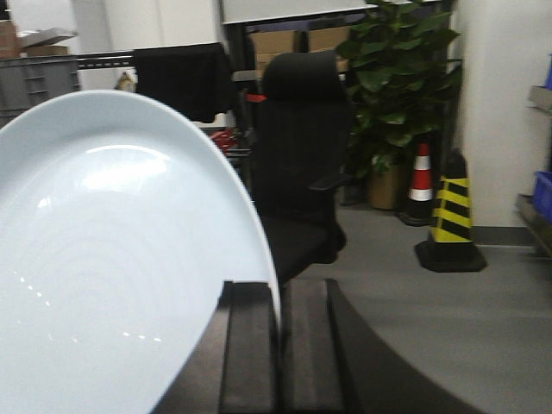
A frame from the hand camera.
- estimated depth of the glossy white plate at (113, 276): 17 centimeters
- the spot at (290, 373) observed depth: 8 centimeters
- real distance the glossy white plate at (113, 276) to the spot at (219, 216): 5 centimeters
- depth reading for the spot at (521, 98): 202 centimeters
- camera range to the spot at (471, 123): 218 centimeters
